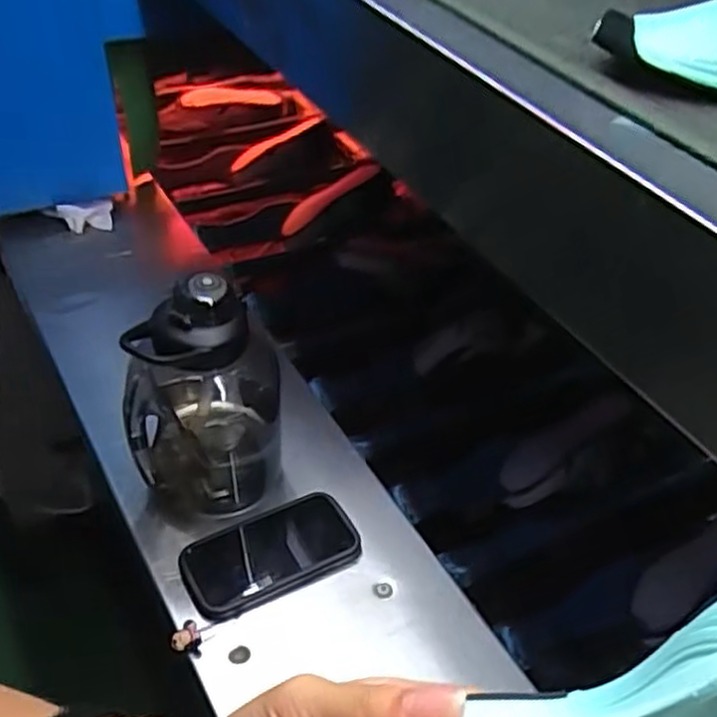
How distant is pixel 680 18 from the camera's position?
1.476 ft

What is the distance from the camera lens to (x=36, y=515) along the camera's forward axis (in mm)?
1399

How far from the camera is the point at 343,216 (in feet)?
3.83

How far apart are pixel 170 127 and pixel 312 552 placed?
3.386 ft

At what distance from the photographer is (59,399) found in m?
1.21

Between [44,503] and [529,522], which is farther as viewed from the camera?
[44,503]

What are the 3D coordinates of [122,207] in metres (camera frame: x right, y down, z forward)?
(-0.352, -0.217, 1.169)

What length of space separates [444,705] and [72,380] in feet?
2.50

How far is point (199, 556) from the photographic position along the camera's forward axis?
2.189 feet

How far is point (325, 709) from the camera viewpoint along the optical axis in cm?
19.8

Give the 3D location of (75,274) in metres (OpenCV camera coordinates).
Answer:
(-0.370, -0.102, 1.012)

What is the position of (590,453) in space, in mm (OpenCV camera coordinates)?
(242, 103, 767)

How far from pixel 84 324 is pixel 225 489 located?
338 mm

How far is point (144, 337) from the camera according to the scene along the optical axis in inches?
23.69

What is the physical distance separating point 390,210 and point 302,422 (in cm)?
46.6

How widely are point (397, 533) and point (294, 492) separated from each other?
4.23 inches

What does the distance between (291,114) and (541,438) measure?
894mm

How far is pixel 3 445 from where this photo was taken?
4.305ft

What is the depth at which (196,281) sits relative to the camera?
1.977 feet
